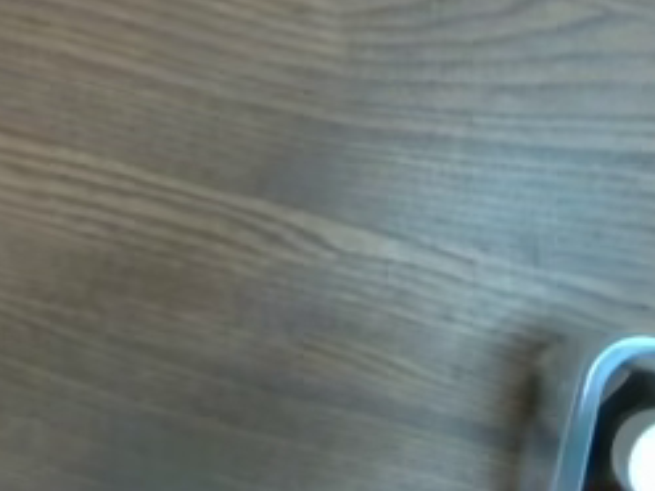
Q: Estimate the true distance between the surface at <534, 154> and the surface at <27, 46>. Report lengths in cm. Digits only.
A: 22.6
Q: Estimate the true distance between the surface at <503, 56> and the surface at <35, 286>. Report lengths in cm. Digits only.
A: 22.6
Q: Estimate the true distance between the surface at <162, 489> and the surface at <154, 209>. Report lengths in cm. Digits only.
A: 12.0
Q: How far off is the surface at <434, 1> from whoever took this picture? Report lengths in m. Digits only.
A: 0.375
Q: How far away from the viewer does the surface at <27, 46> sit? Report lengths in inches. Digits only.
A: 14.9
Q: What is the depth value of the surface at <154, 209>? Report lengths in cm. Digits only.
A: 37.7
